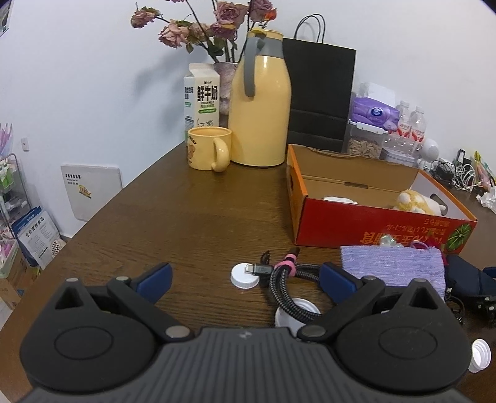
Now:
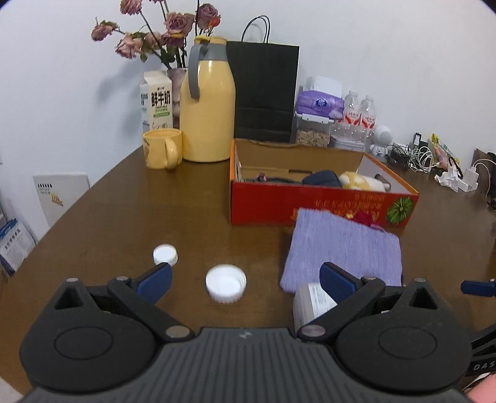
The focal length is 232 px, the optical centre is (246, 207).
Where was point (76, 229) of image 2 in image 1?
[109, 235]
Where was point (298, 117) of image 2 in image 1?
[352, 125]
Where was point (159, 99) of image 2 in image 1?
[205, 94]
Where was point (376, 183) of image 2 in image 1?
[433, 204]
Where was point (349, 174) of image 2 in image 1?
[410, 192]
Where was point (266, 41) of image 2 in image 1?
[320, 41]
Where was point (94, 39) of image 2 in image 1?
[133, 25]
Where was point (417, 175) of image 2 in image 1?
[459, 194]
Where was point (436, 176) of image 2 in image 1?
[477, 196]
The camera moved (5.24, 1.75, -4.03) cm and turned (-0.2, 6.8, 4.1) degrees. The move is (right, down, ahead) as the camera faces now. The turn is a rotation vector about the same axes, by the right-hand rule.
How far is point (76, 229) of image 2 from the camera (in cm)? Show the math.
Same point in image 1: (109, 235)
Lens distortion: too large to triangulate
Estimated depth ≈ 29.2 cm
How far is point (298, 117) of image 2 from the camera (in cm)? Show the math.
Same point in image 1: (352, 125)
Lens distortion: too large to triangulate
Estimated depth ≈ 61.5 cm
